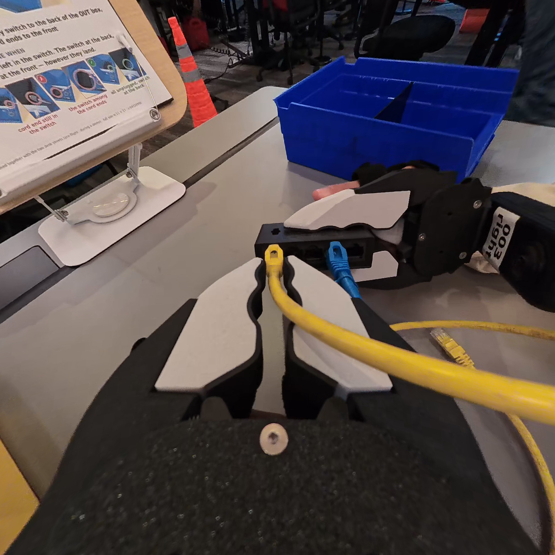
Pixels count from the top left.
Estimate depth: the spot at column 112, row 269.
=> 34 cm
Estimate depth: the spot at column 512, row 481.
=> 17 cm
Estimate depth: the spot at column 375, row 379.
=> 6 cm
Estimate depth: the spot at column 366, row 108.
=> 46 cm
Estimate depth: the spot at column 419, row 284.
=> 27 cm
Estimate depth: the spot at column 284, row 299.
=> 9 cm
